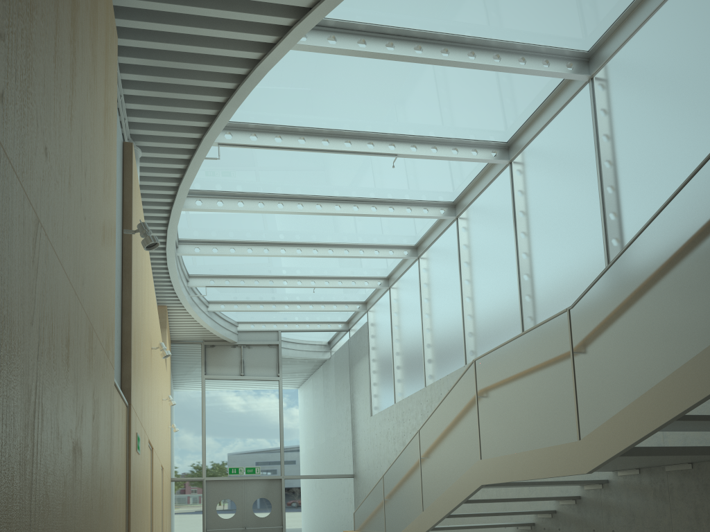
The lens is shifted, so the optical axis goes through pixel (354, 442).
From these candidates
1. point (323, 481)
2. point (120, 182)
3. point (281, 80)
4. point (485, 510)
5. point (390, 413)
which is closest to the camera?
point (120, 182)

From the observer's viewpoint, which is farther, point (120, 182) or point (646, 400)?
point (120, 182)

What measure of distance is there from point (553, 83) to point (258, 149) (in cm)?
369

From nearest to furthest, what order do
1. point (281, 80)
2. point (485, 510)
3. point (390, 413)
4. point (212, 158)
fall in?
point (281, 80) < point (212, 158) < point (485, 510) < point (390, 413)

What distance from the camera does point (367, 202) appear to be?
9.37m

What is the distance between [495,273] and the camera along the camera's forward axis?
8.60 metres

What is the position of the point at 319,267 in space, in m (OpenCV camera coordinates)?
(-0.72, -3.58, 12.08)

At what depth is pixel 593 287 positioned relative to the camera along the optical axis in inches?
163

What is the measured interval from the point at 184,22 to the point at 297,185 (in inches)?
150

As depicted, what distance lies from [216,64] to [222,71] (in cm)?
9

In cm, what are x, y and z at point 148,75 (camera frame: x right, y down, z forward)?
(-191, -338, 544)

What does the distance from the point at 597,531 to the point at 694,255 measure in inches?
149

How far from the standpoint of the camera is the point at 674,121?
5.43m

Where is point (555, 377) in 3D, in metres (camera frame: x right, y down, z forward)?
(1.56, -0.51, 4.59)

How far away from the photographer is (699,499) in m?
5.14

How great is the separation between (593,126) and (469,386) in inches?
130

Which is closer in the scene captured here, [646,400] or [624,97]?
[646,400]

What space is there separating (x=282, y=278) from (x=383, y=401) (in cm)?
352

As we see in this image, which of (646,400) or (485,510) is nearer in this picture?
(646,400)

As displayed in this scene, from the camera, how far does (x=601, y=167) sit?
252 inches

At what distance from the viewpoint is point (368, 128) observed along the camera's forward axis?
7431mm

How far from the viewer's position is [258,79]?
18.3 ft

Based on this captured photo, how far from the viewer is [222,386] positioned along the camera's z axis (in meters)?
15.2
